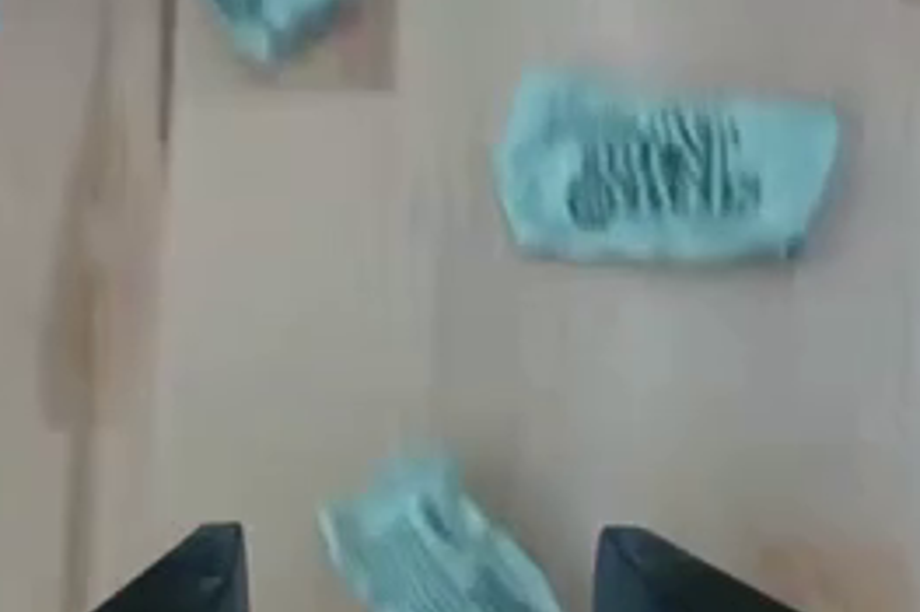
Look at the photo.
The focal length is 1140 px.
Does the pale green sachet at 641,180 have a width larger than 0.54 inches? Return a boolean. true
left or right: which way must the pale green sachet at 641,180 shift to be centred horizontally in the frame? left
